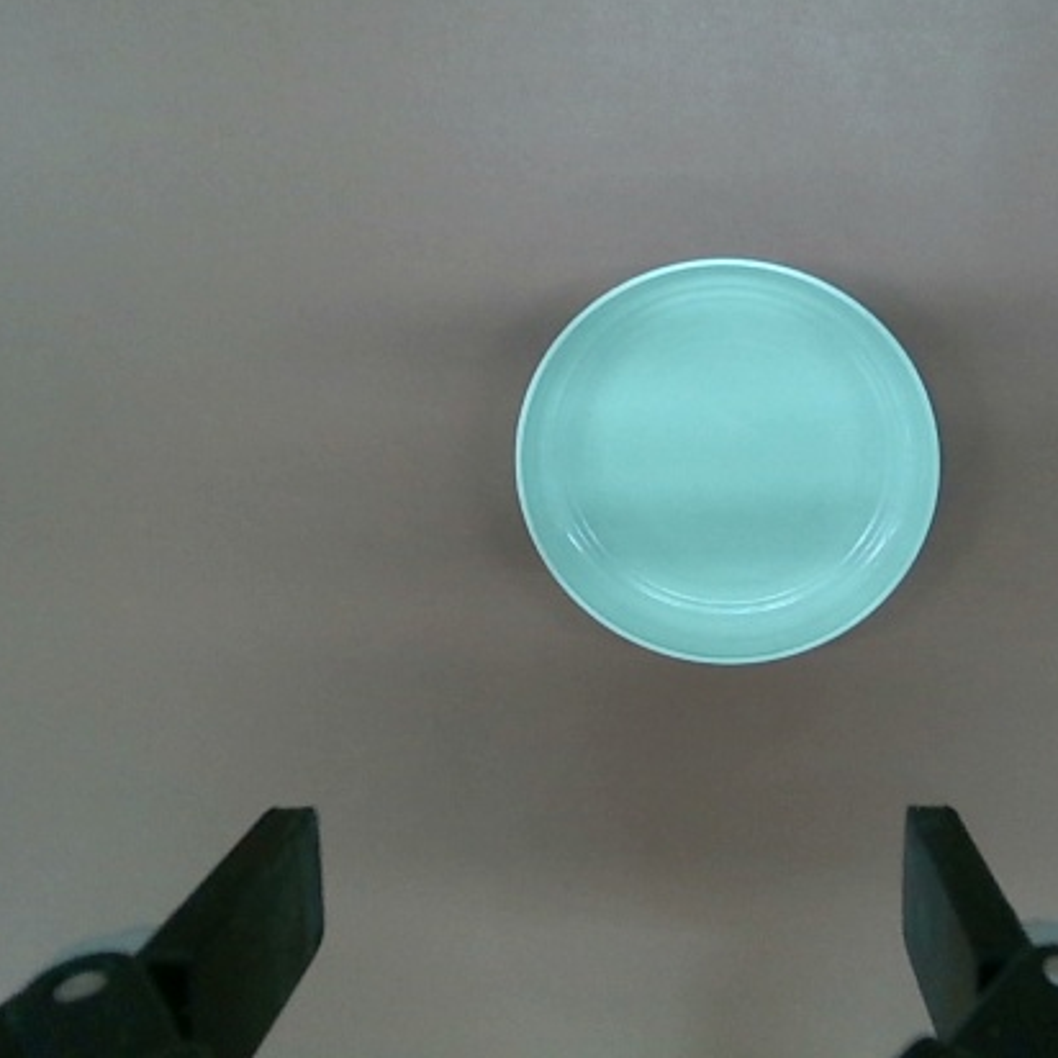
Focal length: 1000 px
Input: Is the breadth of the green plate seen at (730, 435) smaller than 10cm?
Output: No
Input: Where along the depth axis is the green plate seen at (730, 435), counting from the camera? Report lengths in centimeters.
Output: Approximately 48.0cm.
